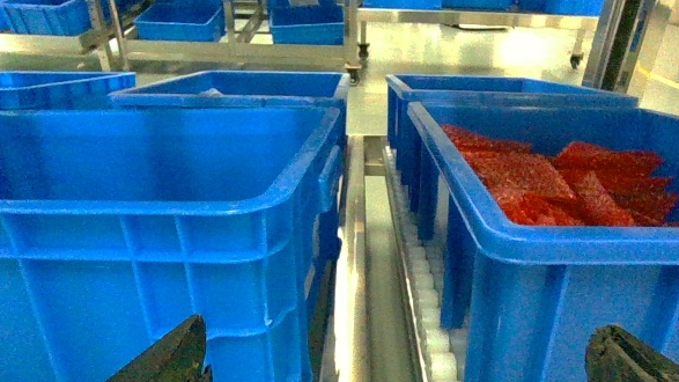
<question>Sideways move to line up with the box at (152, 262), please.
A. 4.6 in to the left
B. 4.6 in to the right</question>
<answer>A. 4.6 in to the left</answer>
<question>State whether the shiny divider rail at (347, 320) appears left or right of the gripper.
A. left
B. right</question>
<answer>A. left</answer>
<question>How much reach is still needed along the approach axis to get level with the box at (152, 262)?
A. 4.7 in
B. 2.2 in
C. 10.3 in</question>
<answer>A. 4.7 in</answer>
<question>Along the line the hand is pointing, how far ahead of the fingertips does the shiny divider rail at (347, 320) lie?
A. 5.9 in
B. 10.5 in</question>
<answer>B. 10.5 in</answer>
